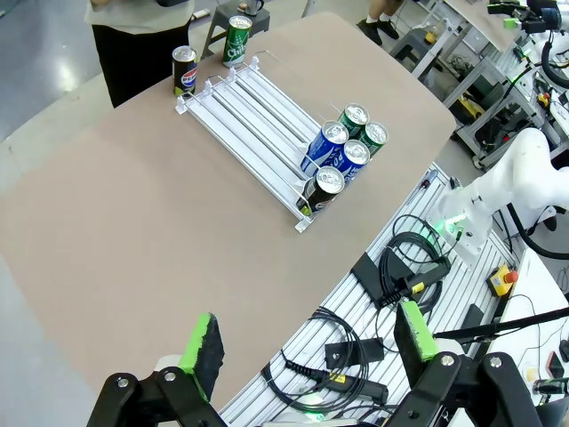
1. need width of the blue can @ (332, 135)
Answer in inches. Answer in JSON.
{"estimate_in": 1.9}
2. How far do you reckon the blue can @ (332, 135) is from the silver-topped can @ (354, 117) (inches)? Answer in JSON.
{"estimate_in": 2.8}
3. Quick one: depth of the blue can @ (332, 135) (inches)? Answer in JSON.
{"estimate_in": 21.8}
